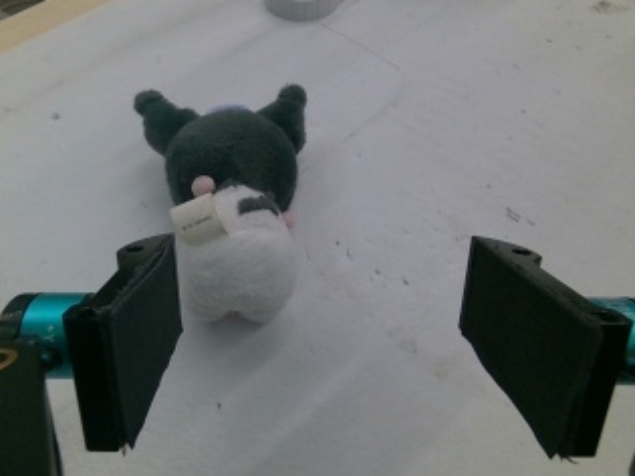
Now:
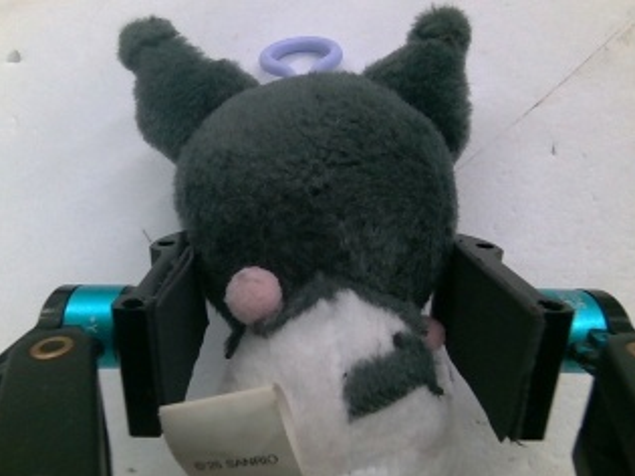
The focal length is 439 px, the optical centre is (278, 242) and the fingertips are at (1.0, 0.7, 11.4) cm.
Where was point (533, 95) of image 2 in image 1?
[349, 131]
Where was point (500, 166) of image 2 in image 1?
[333, 162]
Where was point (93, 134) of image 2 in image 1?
[110, 154]
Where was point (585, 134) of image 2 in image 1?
[374, 147]
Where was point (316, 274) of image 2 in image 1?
[228, 178]
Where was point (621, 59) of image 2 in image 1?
[392, 114]
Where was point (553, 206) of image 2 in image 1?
[359, 179]
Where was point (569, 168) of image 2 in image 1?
[367, 162]
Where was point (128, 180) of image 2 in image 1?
[133, 176]
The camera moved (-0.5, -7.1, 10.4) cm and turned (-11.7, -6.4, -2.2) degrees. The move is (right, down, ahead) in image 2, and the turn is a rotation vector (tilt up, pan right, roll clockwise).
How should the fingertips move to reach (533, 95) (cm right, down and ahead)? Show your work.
Match in image 1: (349, 131)
Lens distortion: small
Corrected for the turn = (349, 131) rotated by (11.7, 6.4, 2.2) degrees = (415, 29)
Shift in x = 415 - 533 = -118 px
Pixels from centre = 415 - 278 = 137 px
Depth = (focal length * move right - pixels from centre * move ahead) / shift = (439 * (-0.5) - 137 * 10.4) / (-118) = (-219.5 - 1424.8) / (-118) = -1644.3 / (-118) = 13.9 cm
Right of the camera = (x - centre x) * depth / focal length = (533 - 278) * 13.9 / 439 = 8.1 cm
Down from the camera = (y - centre y) * depth / focal length = (95 - 242) * 13.9 / 439 = -4.7 cm
From the fingertips = (right, down, depth) - fingertips = (8.1, -4.7, 13.9) - (1.0, 0.7, 11.4) = (7.1, -5.4, 2.5) cm
If I closed now, would that point be between the fingertips? no
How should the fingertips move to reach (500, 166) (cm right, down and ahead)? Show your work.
Match in image 1: (333, 162)
Lens distortion: small
Corrected for the turn = (333, 162) rotated by (11.7, 6.4, 2.2) degrees = (394, 65)
Shift in x = 394 - 500 = -106 px
Pixels from centre = 394 - 278 = 116 px
Depth = (focal length * move right - pixels from centre * move ahead) / shift = (439 * (-0.5) - 116 * 10.4) / (-106) = (-219.5 - 1206.4) / (-106) = -1425.9 / (-106) = 13.5 cm
Right of the camera = (x - centre x) * depth / focal length = (500 - 278) * 13.5 / 439 = 6.8 cm
Down from the camera = (y - centre y) * depth / focal length = (166 - 242) * 13.5 / 439 = -2.3 cm
From the fingertips = (right, down, depth) - fingertips = (6.8, -2.3, 13.5) - (1.0, 0.7, 11.4) = (5.8, -3.0, 2.1) cm
If I closed now, would that point be between the fingertips? no
